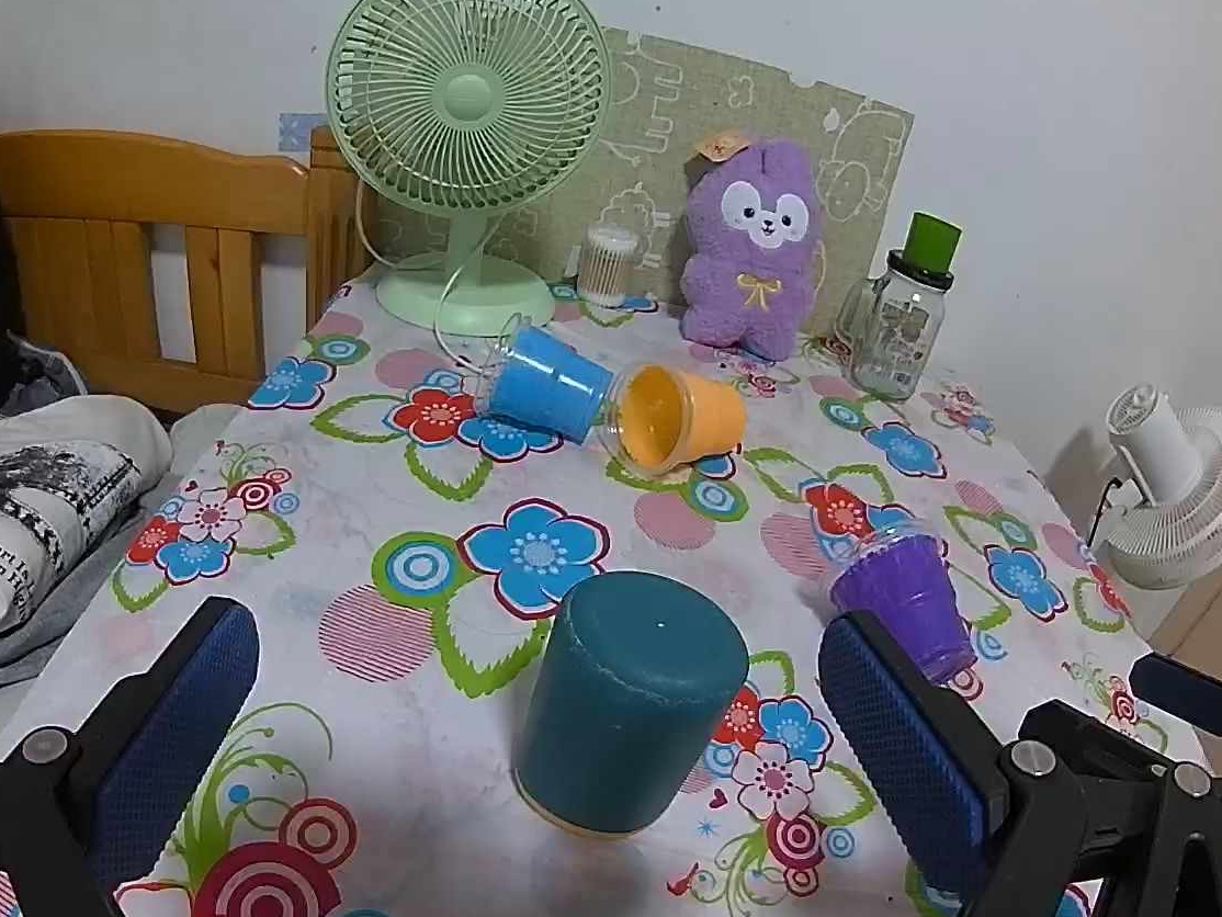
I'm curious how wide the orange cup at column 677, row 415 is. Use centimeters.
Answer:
9.0 centimeters
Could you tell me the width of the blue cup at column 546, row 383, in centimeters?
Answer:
7.2 centimeters
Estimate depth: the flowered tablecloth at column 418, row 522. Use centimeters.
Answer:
37.8 centimeters
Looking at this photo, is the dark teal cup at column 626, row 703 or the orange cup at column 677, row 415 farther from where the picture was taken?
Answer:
The orange cup
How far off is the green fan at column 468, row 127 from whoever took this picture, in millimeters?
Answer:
461 millimeters
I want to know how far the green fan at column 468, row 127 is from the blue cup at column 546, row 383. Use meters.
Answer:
0.197 meters
